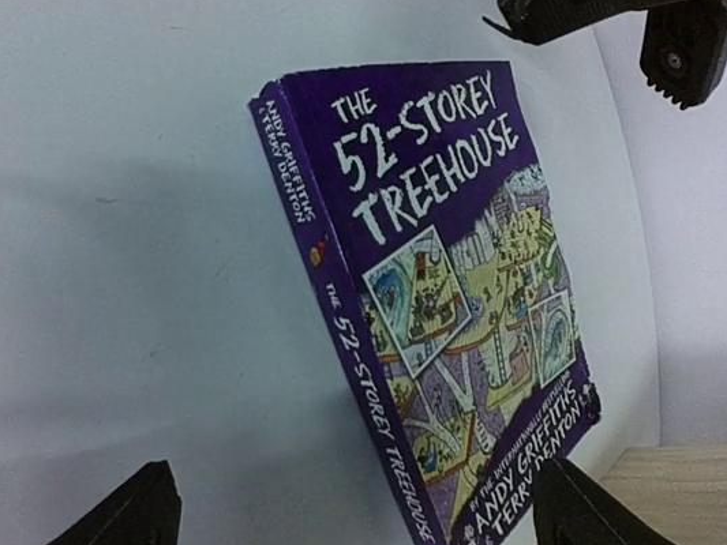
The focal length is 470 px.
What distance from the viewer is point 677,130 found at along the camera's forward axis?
459 mm

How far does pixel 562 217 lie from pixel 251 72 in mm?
240

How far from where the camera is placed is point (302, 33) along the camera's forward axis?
16.5 cm

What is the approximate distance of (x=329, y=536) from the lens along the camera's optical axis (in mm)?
142

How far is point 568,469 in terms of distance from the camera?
3.34 inches

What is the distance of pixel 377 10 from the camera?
0.199 meters

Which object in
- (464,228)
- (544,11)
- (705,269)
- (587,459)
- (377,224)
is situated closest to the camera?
(544,11)

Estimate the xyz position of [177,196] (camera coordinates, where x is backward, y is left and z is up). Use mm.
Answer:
(-124, 52, 21)

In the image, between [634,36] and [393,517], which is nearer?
[393,517]

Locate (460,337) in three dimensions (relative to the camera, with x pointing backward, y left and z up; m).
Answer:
(-0.167, -0.035, -0.024)

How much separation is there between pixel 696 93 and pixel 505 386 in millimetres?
150

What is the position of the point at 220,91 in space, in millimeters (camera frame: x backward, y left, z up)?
(-137, 46, 57)

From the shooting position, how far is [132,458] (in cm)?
10.5

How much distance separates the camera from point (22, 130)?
0.310ft

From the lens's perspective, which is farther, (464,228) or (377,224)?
(464,228)

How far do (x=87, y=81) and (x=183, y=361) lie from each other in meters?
0.083

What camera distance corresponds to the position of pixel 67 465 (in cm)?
9.3

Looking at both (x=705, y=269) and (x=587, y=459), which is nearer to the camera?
(x=587, y=459)

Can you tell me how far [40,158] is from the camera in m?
0.098

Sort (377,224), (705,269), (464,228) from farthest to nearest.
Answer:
(705,269)
(464,228)
(377,224)

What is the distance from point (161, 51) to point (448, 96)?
111mm

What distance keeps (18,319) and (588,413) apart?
258mm

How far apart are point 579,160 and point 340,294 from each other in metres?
0.296
